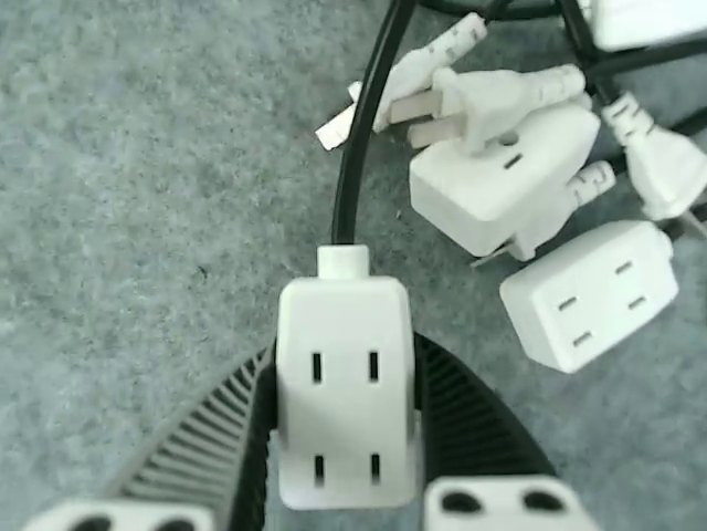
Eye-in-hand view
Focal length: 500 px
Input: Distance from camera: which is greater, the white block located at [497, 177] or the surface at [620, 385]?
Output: the surface at [620, 385]
